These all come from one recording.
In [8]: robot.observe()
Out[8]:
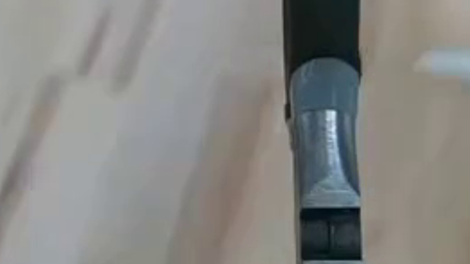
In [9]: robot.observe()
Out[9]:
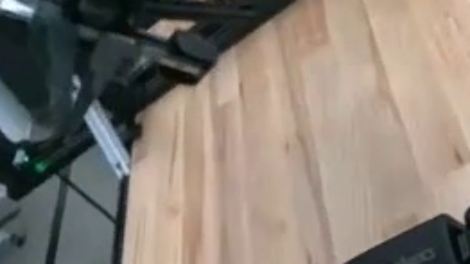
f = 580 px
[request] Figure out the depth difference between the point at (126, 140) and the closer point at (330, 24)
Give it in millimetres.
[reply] About 165 mm.
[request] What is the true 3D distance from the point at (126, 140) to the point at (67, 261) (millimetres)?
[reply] About 1644 mm.
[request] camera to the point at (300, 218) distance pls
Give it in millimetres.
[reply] About 525 mm.
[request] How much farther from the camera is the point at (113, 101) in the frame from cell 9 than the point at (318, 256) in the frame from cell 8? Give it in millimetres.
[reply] 745 mm.
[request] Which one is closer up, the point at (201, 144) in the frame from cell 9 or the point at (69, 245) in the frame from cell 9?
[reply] The point at (201, 144) in the frame from cell 9.
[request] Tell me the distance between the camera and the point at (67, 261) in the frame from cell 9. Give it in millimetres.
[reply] About 2305 mm.
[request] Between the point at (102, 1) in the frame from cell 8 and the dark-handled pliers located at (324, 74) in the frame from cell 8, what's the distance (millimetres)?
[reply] About 263 mm.
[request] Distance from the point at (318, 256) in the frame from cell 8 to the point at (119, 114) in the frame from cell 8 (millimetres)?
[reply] About 247 mm.
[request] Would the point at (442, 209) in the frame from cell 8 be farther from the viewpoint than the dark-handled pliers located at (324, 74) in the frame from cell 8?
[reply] Yes.
